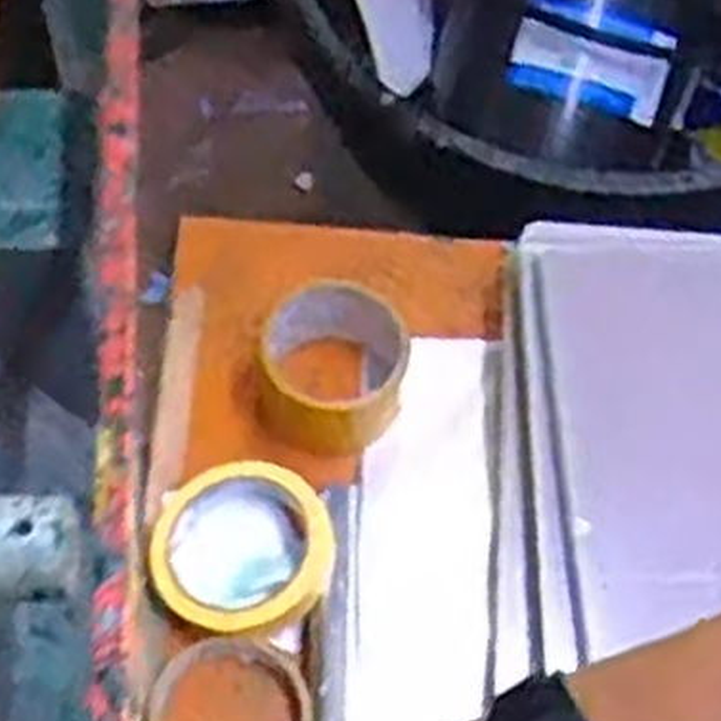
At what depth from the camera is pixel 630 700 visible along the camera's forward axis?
42.7cm

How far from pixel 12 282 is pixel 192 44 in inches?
48.84

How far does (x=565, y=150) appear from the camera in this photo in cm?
106.8

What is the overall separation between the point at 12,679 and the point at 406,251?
41.1cm

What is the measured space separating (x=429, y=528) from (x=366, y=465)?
55mm

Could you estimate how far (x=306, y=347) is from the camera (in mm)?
828

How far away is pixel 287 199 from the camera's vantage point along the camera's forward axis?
1.73 m

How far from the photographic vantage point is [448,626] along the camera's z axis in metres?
0.82

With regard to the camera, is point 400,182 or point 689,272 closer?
point 689,272

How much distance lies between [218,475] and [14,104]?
10.49 inches

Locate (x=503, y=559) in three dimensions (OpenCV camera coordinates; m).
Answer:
(0.077, 0.107, 0.716)

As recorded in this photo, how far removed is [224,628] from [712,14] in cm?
68.0

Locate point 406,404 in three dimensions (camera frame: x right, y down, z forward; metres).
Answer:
(0.027, 0.027, 0.804)

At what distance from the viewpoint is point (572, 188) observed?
102.9cm

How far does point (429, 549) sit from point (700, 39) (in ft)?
1.85

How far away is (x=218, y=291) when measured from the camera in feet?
2.77

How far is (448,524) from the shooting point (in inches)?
32.16

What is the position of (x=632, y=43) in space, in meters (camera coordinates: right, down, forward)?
(0.194, -0.225, 1.005)

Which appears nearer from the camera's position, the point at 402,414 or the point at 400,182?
the point at 402,414

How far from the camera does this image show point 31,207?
533 mm
